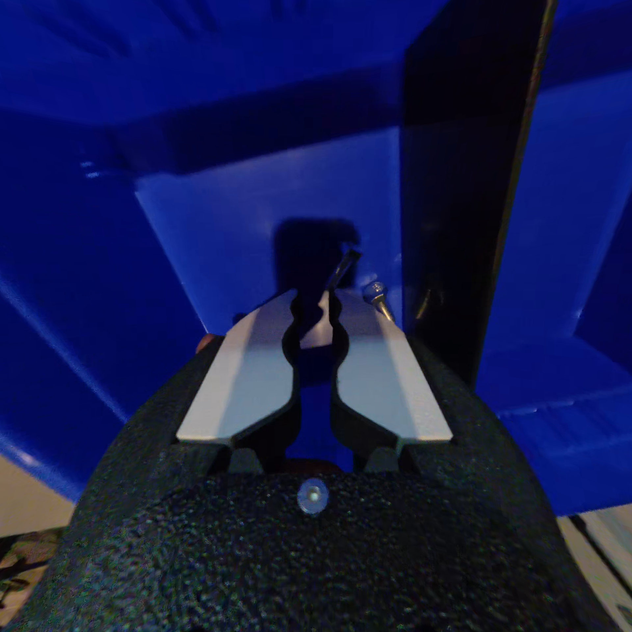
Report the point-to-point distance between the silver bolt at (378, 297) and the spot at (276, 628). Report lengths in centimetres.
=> 14.1
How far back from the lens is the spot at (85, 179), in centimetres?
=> 10.2
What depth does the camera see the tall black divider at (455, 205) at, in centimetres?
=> 9.1
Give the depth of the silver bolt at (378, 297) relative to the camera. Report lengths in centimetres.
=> 16.0
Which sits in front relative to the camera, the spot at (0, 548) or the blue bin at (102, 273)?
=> blue bin at (102, 273)
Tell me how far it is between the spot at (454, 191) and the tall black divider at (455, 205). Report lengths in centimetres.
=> 0.5
